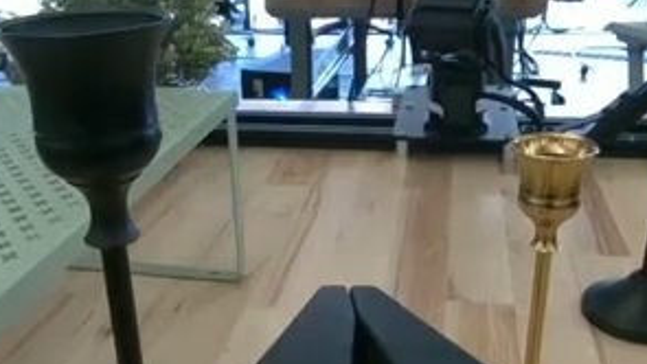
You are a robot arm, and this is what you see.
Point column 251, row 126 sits 32.1 in from the camera.
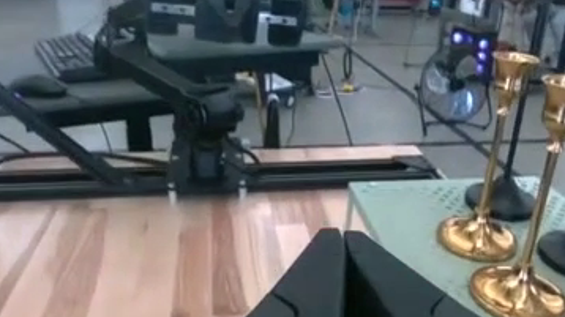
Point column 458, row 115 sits 140.6 in from the camera.
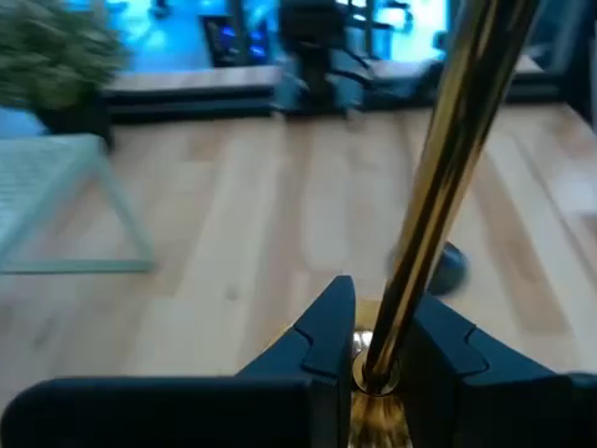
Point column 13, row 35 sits 17.3 in from the camera.
